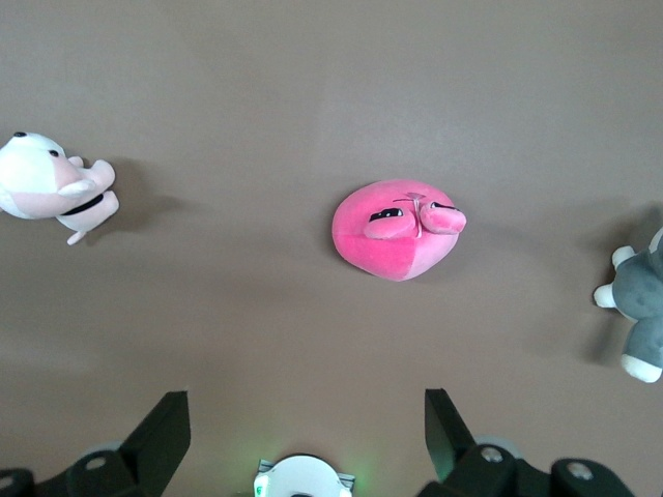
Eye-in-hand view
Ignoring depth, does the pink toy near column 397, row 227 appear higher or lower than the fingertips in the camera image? higher
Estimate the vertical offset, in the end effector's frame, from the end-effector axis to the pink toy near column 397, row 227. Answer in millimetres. up by 48 mm
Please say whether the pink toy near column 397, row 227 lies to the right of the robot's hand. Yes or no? yes
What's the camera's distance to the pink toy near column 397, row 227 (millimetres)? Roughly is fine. around 506 mm
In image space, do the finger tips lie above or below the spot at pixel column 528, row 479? above
